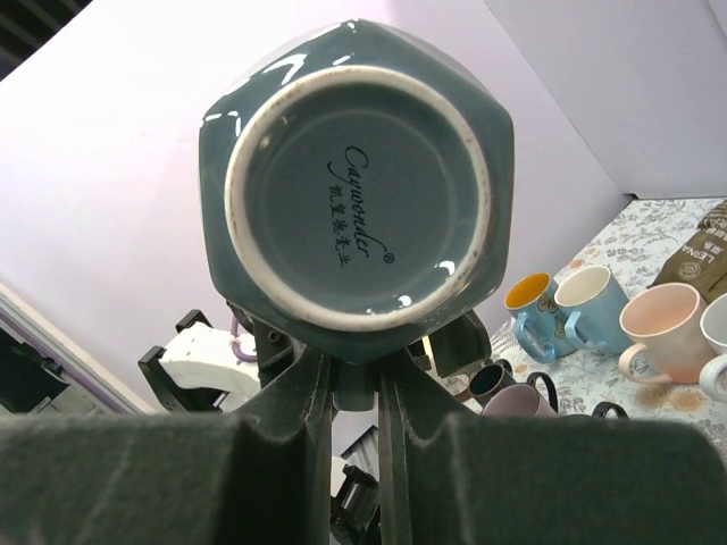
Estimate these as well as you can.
Q: Is the spot at <331, 55> less than 3 centimetres out from the lens?
1: Yes 2: No
A: 2
Q: Hey, which is nearer the camera, the spot at <319, 187> or the spot at <436, 31>?
1: the spot at <436, 31> 2: the spot at <319, 187>
A: 2
Q: 200 centimetres — is the spot at <91, 190> closer than that to the camera?
1: No 2: Yes
A: 2
Q: The spot at <273, 184> is how far from the camera?
1: 7.5 centimetres 2: 14.7 centimetres 3: 56.3 centimetres 4: 28.8 centimetres
A: 1
Q: Is the spot at <610, 212> further away from the camera than the spot at <600, 371>?
1: Yes 2: No
A: 1
